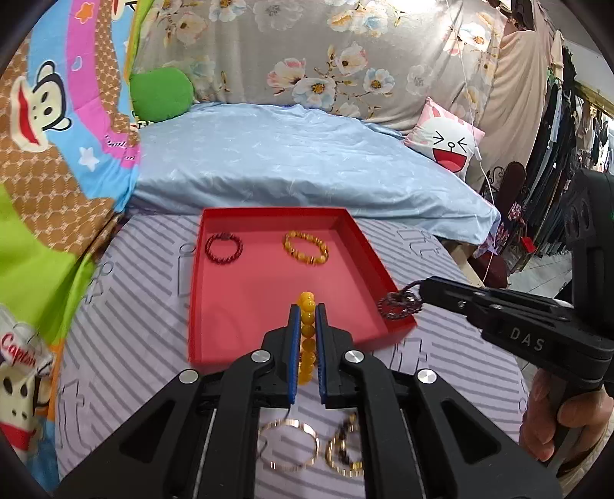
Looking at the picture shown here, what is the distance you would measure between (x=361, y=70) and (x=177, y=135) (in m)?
0.934

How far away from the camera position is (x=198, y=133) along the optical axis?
636 mm

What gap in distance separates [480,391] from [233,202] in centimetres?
56.7

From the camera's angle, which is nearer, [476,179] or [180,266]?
[180,266]

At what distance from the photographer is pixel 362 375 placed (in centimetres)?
6.6

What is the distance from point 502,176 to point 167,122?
6.104 ft

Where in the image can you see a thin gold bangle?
[288, 445]

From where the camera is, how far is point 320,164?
0.586 m

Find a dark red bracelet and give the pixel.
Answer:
(225, 248)

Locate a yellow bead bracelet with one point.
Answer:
[307, 338]

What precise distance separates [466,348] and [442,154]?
1.038 m

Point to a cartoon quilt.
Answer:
(50, 161)

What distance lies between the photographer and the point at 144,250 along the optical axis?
309mm

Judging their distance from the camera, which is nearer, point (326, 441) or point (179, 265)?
point (326, 441)

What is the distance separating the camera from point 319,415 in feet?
0.642

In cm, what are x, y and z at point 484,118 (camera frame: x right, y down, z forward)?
(103.9, -77.0, 92.4)

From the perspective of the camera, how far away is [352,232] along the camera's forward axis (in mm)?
382

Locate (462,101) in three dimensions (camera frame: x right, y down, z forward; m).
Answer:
(0.866, -0.824, 0.909)

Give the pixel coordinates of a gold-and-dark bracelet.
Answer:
[344,449]

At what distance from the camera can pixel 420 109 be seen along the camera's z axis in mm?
1058

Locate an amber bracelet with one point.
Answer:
(306,248)

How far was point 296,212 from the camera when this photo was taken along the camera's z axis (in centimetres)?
38.4

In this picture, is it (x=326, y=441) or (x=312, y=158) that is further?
(x=312, y=158)
